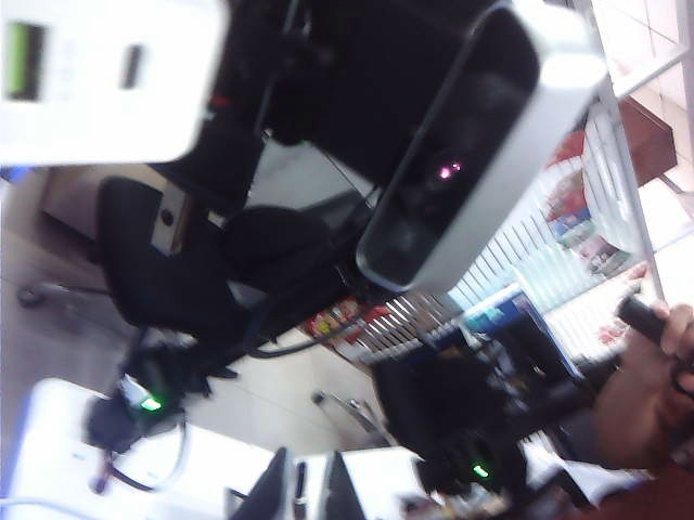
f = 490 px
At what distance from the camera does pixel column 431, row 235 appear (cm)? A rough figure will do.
12 cm

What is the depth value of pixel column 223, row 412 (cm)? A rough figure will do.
168 cm

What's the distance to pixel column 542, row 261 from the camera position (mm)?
2570 mm

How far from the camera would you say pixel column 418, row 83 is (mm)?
137 mm

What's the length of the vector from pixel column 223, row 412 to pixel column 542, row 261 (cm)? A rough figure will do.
175 cm

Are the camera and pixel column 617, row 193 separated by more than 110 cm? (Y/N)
Y

